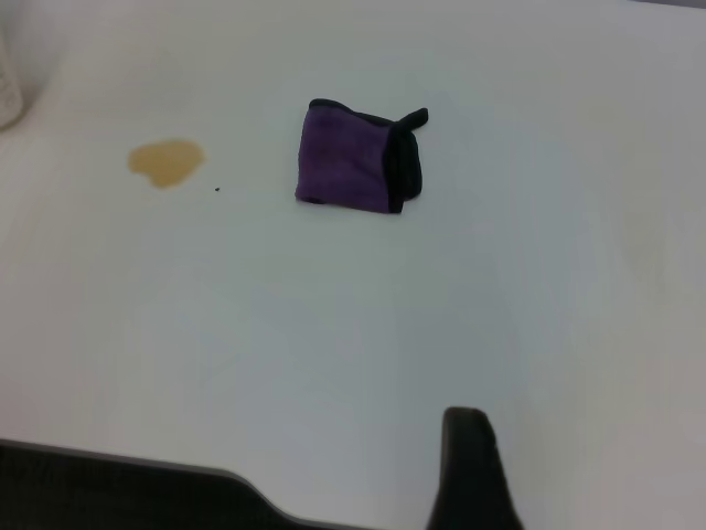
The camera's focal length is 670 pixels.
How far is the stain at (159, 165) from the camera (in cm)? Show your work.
Real span ≈ 6.4 cm
Opposite edges: (133, 172), (203, 154)
Span in the image = sqrt((203 - 133)^2 + (172 - 154)^2) = 72 px
Depth = focal length * real span / span in the image = 670 * 6.4 / 72 = 59.6 cm
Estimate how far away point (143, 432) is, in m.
0.48
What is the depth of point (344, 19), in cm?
72.7
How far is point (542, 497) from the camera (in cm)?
46.1
